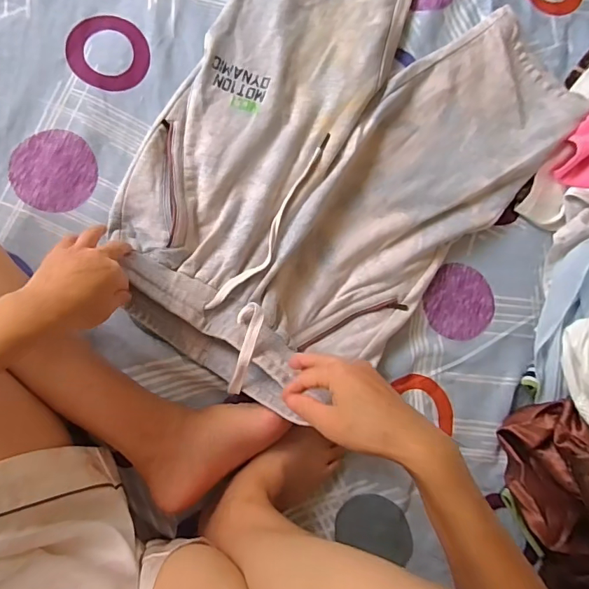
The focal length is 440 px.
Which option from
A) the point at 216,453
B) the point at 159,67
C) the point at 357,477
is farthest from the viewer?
the point at 357,477

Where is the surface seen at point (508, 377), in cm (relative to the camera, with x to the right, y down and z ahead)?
(24.8, 9.7, 59.7)

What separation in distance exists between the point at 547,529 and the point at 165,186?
552 mm

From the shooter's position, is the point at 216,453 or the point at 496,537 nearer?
the point at 496,537

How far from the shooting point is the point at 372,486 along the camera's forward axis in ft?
1.783

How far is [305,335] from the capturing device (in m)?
0.515

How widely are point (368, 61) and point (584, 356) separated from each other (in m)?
0.407

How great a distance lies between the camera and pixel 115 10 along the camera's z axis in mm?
473

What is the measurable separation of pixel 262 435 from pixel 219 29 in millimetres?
456

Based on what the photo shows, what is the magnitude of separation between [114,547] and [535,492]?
445 mm

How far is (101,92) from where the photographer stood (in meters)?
0.464

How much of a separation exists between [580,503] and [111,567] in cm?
48.5

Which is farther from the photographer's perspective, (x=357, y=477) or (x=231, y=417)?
(x=357, y=477)

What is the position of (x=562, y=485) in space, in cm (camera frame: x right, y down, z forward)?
(27.9, 20.5, 55.1)

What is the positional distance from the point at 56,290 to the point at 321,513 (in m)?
0.380

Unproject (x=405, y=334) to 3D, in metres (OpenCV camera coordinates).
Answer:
(0.122, 0.045, 0.559)

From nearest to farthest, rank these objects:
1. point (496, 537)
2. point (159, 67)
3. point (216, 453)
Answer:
point (496, 537) → point (216, 453) → point (159, 67)

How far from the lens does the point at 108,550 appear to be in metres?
0.342

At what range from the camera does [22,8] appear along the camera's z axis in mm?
442

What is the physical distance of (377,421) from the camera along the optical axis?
0.334 meters

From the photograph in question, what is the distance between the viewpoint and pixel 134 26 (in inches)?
18.79

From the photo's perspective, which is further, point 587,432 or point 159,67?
point 587,432

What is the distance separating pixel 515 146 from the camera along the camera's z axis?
0.593 m
